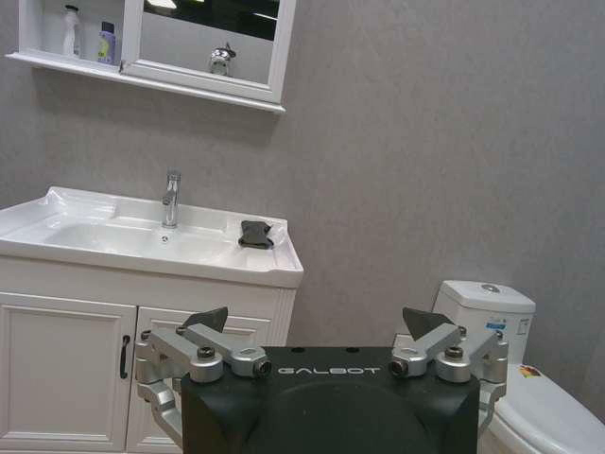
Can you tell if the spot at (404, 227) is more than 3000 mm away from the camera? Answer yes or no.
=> No
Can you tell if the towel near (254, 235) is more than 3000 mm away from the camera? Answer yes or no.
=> No
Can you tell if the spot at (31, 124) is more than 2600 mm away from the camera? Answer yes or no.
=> No
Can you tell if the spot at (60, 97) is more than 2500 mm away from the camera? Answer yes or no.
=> No
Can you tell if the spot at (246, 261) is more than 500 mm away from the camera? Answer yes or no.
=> Yes
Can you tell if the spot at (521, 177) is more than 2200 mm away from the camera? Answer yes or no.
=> No
